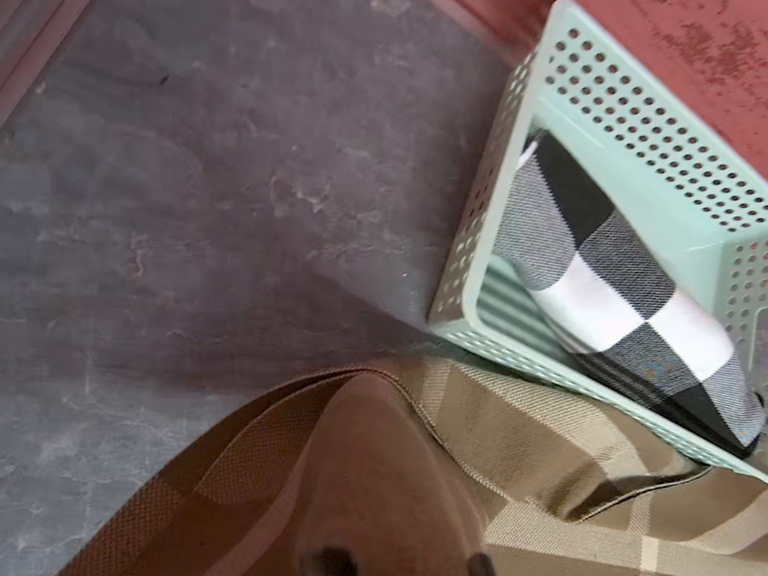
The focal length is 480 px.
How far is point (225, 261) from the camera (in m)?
0.304
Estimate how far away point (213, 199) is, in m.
0.306
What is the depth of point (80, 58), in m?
0.281
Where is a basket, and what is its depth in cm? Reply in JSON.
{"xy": [725, 233], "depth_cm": 53.1}
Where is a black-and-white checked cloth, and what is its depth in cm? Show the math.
Location: (644, 340)
Edge pixels: (573, 355), (666, 273)
Size in pixels = √((666 - 573)² + (355 - 273)²) = 124 px
Real size ≈ 9.4 cm
Depth = focal length · real size / size in pixels = 480 · 9.4 / 124 = 36.4 cm
